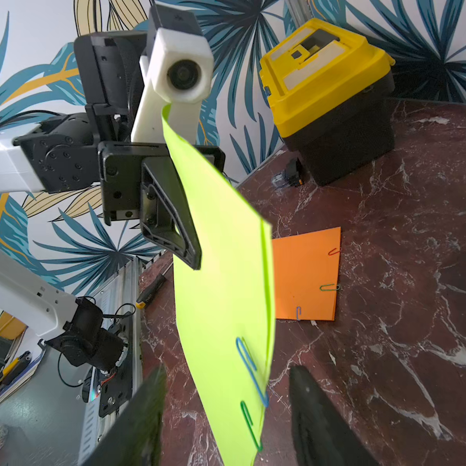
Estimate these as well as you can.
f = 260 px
how much further does the gripper need to advance to be level with the blue paperclip at (238, 343)
[centimeters]
2.3 cm
how much further does the gripper need to advance to be level with the orange sheet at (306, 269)
[centimeters]
28.0 cm
I need to line up with the orange sheet. How far sideways in centimeters?
12.4 cm right
I need to line up with the blue paperclip at (238, 343). How far sideways in centimeters?
0.5 cm right
